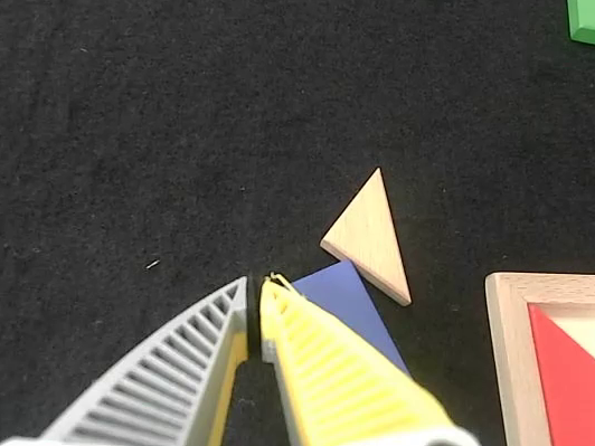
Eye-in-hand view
What's the distance to the spot at <220, 161> from the camera position?
18.4 centimetres.
Work out how far the spot at <7, 158> is from the spot at <355, 92>.
13.0 centimetres.
Need the farther of the spot at <355, 92> and the spot at <291, 265> from the camera.
The spot at <355, 92>.
Find which of the spot at <21, 373> and the spot at <398, 182> lies farther from the camera.
The spot at <398, 182>.
What's the distance from my viewpoint to the spot at <7, 158>?
17.6 centimetres.
